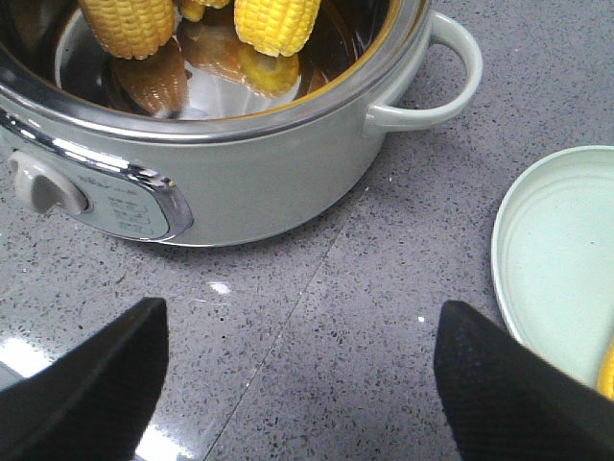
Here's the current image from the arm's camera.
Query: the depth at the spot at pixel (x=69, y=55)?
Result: approx. 299 mm
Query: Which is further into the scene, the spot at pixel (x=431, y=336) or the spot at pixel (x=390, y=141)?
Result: the spot at pixel (x=390, y=141)
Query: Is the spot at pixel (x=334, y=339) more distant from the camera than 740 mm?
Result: no
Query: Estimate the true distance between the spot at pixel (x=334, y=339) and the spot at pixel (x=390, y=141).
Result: approx. 156 mm
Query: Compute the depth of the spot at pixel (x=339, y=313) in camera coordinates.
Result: approx. 305 mm
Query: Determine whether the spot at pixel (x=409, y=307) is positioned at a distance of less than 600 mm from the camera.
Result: yes
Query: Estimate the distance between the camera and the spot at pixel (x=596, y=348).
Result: approx. 303 mm
